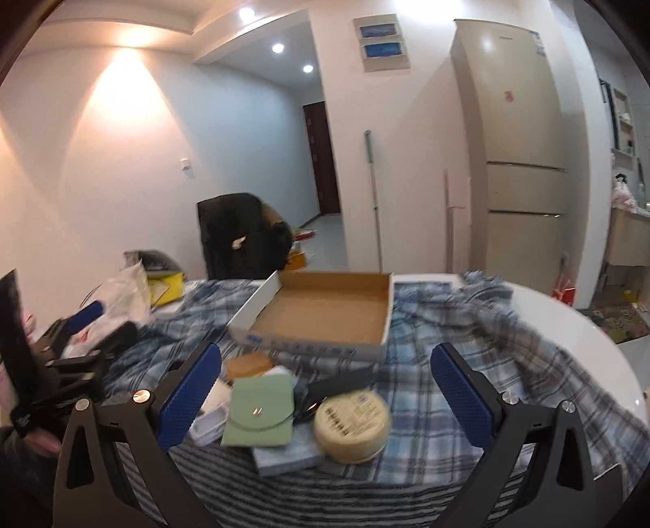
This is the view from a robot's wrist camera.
From the camera's viewpoint, the farther of the spot at (x=248, y=247) and the pale box at (x=284, y=456) is the spot at (x=248, y=247).
From the camera's viewpoint, the farther of the round tin at (x=351, y=420) and the cardboard tray at (x=320, y=314) is the cardboard tray.
From the camera's viewpoint, the farther of the spot at (x=306, y=66) and the spot at (x=449, y=129) is the spot at (x=306, y=66).
From the camera's viewpoint, the farther of the spot at (x=224, y=434) and the spot at (x=257, y=316) is the spot at (x=257, y=316).
